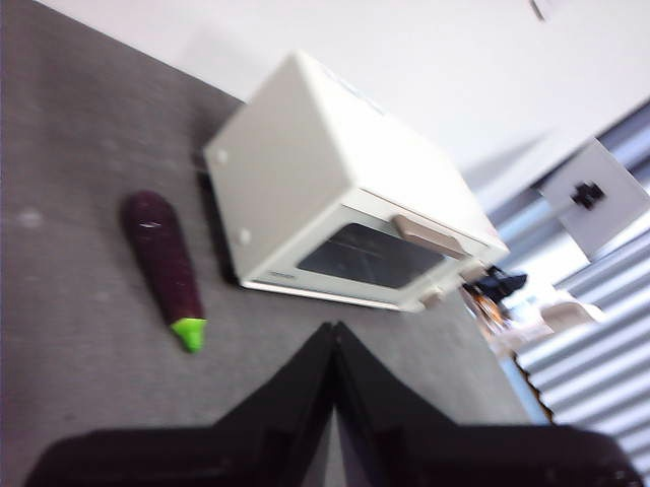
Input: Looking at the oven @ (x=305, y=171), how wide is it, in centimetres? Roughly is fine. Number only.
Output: 37
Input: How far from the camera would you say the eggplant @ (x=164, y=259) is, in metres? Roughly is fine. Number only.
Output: 0.42
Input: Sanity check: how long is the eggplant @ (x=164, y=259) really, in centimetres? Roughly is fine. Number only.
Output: 16
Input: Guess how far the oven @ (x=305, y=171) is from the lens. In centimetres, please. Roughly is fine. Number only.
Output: 44
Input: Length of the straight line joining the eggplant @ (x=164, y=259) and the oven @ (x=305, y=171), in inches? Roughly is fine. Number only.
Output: 6
